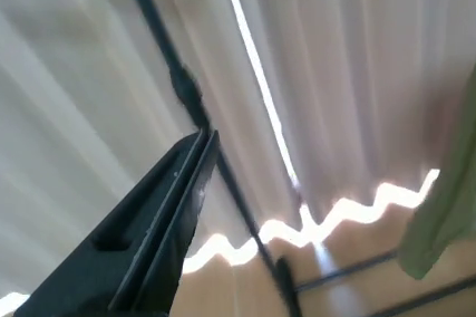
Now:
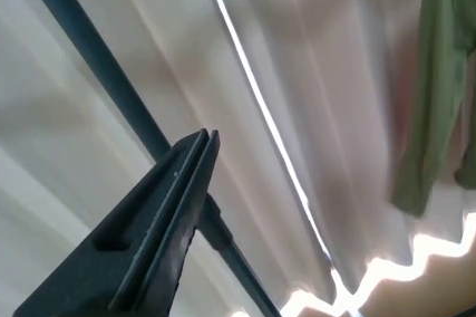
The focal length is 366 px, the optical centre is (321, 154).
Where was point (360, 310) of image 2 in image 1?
[323, 242]
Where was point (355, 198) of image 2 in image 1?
[322, 134]
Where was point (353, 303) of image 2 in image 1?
[318, 234]
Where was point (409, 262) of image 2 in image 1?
[370, 203]
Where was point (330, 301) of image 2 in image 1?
[298, 229]
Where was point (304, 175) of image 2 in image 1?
[279, 108]
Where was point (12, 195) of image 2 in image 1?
[35, 95]
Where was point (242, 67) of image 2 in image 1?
[231, 3]
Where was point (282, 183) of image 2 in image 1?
[260, 112]
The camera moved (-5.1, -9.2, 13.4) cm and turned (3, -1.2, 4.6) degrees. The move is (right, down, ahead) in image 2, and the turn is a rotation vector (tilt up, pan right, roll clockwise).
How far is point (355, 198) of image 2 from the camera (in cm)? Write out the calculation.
In image 1: (322, 134)
Lens distortion: small
With the camera's turn undone = (322, 134) rotated by (-3, 1.2, -4.6) degrees = (329, 153)
Disparity in y = 153 - 198 = -45 px
Pixels from centre = 153 - 154 = -1 px
Depth = (focal length * move down - pixels from centre * move ahead) / disparity = (366 * (-9.2) - (-1) * 13.4) / (-45) = (-3367.2 - (-13.4)) / (-45) = -3353.8 / (-45) = 74.5 cm
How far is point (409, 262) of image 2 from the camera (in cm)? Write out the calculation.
In image 1: (370, 203)
Lens distortion: small
With the camera's turn undone = (370, 203) rotated by (-3, 1.2, -4.6) degrees = (383, 218)
Disparity in y = 218 - 262 = -44 px
Pixels from centre = 218 - 154 = 64 px
Depth = (focal length * move down - pixels from centre * move ahead) / disparity = (366 * (-9.2) - 64 * 13.4) / (-44) = (-3367.2 - 857.6) / (-44) = -4224.8 / (-44) = 96.0 cm
